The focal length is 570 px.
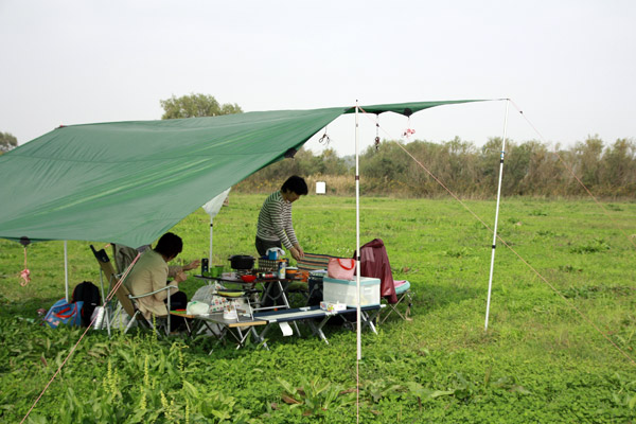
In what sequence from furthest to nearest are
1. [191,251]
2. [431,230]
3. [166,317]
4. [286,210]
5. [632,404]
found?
[431,230] → [191,251] → [286,210] → [166,317] → [632,404]

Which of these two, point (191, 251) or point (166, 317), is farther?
point (191, 251)

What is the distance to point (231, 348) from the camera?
15.4ft

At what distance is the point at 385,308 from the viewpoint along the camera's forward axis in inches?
244

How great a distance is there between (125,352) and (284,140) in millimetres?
2115

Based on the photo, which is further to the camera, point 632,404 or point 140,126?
point 140,126

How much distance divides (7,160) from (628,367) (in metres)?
6.47

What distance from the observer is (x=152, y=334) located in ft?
16.2

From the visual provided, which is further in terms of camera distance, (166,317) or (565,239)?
(565,239)

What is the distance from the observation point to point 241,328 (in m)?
5.10

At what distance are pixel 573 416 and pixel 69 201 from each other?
4.02 metres

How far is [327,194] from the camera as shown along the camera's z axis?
2445 cm

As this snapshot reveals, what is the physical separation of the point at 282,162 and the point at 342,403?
23810 mm

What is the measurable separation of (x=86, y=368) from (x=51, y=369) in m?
0.25

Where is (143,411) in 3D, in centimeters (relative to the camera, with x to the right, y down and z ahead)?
(-104, 119, 339)

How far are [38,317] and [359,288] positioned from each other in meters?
3.25

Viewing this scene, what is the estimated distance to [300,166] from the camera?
28.8 metres

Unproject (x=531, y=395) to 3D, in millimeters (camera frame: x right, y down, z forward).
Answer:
(1498, 1290, 3975)

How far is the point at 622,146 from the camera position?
24156 mm

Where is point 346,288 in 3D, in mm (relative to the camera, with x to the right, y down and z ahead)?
(258, 707, 5215)

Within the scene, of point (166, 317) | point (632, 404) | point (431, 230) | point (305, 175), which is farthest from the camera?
point (305, 175)

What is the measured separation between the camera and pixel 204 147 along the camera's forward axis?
5180mm

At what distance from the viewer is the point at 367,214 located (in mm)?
16047
